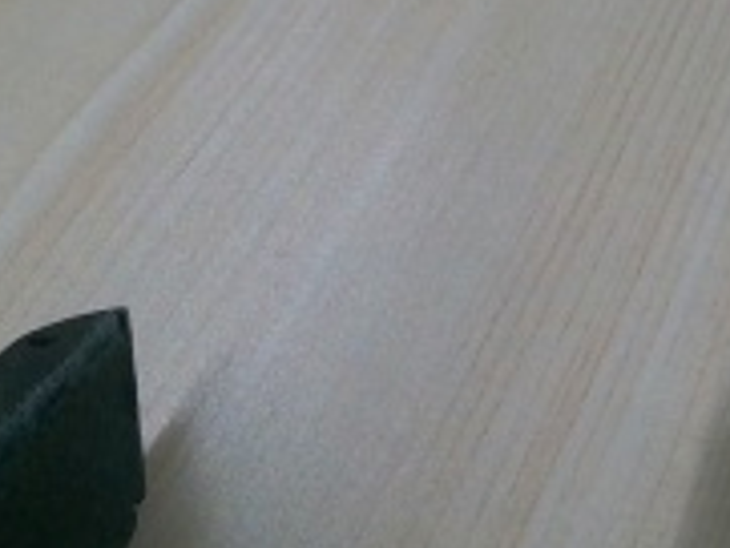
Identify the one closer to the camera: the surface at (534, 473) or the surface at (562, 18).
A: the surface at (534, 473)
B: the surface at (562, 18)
A
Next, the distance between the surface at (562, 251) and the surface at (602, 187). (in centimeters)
1.3 centimeters.
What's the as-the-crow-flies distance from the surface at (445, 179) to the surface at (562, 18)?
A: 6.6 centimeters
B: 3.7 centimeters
B
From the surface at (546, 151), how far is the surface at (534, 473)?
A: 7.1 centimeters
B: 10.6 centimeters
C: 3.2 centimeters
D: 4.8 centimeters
D
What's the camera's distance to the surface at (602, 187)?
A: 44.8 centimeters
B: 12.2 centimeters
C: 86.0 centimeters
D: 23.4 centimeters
B
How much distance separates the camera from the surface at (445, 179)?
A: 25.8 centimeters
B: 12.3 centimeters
B
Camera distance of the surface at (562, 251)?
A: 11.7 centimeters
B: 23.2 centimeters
A
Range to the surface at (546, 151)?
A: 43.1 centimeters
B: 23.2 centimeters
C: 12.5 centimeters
C
